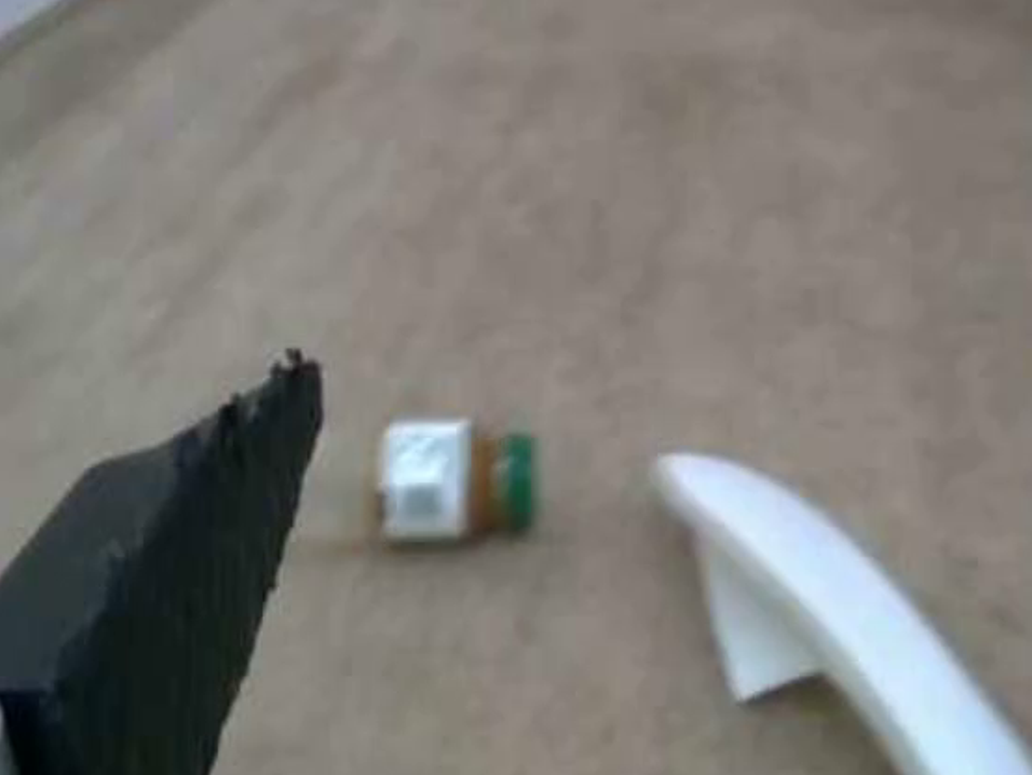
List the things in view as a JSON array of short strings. ["bottle", "black gripper finger", "white gripper finger", "brown surface"]
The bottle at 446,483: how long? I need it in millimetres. 91 millimetres end to end.
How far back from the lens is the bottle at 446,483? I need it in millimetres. 509 millimetres or so.
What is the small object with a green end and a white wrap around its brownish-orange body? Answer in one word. Bottle
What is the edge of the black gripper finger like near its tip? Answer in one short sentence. It is rough and jagged.
